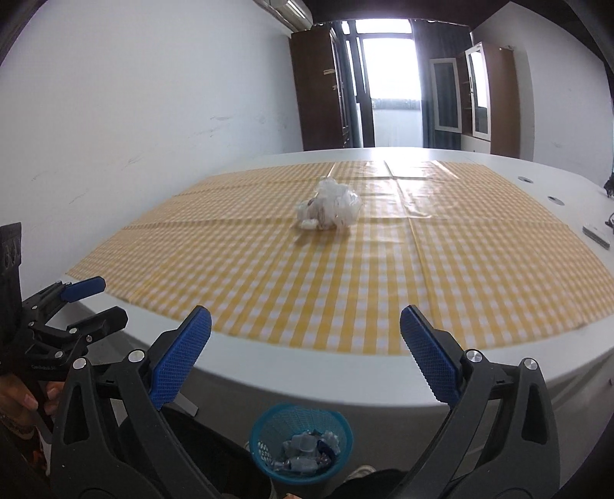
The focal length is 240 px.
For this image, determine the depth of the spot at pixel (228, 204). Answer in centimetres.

The camera is 58.0 cm from the spot at pixel (228, 204).

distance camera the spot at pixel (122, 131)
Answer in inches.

22.8 in from the camera.

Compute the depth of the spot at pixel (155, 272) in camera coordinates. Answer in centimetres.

Approximately 33.2 cm.

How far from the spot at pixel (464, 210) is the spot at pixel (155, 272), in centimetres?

They're about 57.2 cm apart.

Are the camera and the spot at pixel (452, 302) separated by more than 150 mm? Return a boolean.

true

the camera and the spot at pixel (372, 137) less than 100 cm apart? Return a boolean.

false

